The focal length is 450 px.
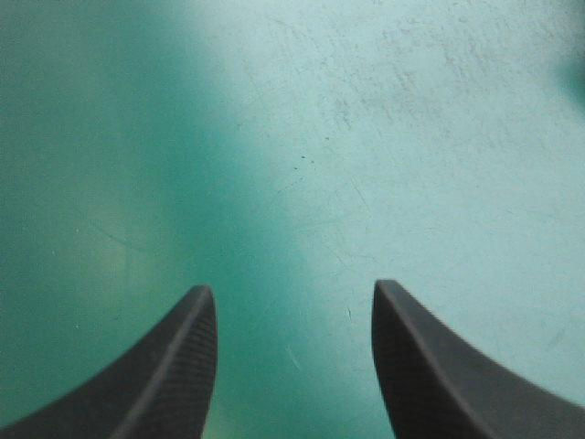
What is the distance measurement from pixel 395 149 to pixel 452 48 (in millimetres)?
125

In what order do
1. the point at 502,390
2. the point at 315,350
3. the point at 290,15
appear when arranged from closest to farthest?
the point at 502,390, the point at 315,350, the point at 290,15

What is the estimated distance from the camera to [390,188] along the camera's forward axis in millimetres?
381

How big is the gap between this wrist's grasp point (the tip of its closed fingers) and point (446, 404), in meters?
0.06

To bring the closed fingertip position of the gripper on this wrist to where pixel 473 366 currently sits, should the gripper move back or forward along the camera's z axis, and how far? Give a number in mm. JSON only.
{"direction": "back", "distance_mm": 43}

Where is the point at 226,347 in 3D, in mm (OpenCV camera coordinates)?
(-48, 115, 349)

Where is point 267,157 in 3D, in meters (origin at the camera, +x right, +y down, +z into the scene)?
(-0.020, -0.037, 0.419)

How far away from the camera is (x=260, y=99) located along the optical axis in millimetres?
451

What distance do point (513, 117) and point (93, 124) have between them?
406 millimetres

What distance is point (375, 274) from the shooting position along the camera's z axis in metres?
0.35

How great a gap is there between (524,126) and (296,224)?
8.25 inches

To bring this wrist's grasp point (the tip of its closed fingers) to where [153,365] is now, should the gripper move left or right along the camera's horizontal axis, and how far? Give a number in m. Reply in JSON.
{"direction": "left", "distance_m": 0.025}

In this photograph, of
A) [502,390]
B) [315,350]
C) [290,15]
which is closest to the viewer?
[502,390]

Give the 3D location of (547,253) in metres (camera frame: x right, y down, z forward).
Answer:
(0.190, 0.042, 0.335)

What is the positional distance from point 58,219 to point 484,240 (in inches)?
14.88

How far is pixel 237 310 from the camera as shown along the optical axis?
0.36 metres

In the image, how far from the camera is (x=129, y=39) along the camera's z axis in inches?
20.62

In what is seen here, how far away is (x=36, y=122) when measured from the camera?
0.49m

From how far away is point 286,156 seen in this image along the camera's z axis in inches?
16.38

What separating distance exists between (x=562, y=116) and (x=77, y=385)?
0.45m

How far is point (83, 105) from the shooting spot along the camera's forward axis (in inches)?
19.32

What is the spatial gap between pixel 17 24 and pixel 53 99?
6.06 inches

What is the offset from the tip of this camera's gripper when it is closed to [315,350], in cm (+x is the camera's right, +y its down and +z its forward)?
(1.8, 8.2, 21.6)

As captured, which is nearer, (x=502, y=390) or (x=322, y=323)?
(x=502, y=390)

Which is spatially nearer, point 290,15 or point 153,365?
point 153,365

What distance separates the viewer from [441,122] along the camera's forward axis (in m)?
0.40

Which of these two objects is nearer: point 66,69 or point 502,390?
point 502,390
